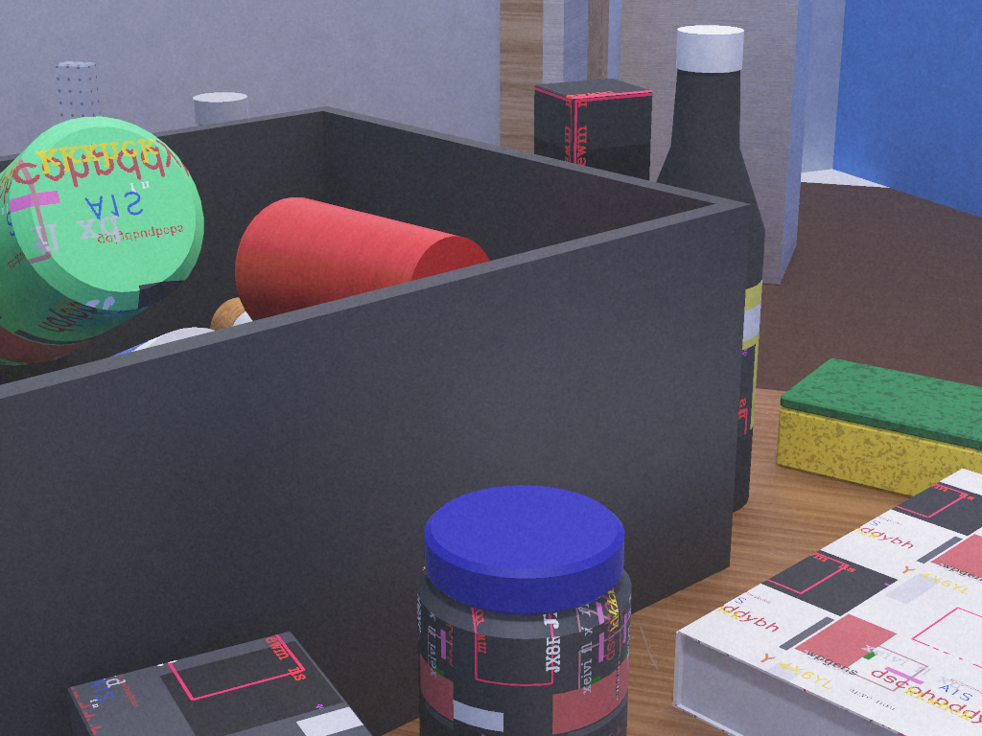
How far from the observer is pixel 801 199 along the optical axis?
492.8 centimetres

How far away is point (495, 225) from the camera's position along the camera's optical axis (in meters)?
0.746

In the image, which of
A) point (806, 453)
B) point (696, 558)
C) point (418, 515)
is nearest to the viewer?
point (418, 515)

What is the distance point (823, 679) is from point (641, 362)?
0.146 meters

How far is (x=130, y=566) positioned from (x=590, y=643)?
0.146 m

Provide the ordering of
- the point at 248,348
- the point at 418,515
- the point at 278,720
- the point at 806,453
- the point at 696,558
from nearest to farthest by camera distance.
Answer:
1. the point at 278,720
2. the point at 248,348
3. the point at 418,515
4. the point at 696,558
5. the point at 806,453

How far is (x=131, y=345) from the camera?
0.789m

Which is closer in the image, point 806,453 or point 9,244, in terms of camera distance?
point 9,244

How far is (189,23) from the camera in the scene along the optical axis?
421.6 centimetres

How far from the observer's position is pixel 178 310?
803 millimetres

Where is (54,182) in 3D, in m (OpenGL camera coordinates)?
(-0.164, 0.070, -0.572)

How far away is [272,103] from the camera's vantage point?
14.410 feet

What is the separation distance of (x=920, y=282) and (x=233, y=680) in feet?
12.565

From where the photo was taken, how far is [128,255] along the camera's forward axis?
583 millimetres

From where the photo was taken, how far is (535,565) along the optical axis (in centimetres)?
43.2

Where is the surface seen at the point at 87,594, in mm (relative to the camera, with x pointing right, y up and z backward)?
(-123, -69, -465)

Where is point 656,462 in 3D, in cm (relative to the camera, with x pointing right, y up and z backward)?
(6.9, -4.0, -63.8)

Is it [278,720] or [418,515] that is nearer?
[278,720]

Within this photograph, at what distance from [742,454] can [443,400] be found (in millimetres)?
242

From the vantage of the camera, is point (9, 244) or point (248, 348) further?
point (9, 244)

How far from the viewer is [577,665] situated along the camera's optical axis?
17.32 inches

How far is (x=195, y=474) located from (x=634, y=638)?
0.232m

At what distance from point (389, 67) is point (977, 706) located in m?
4.138
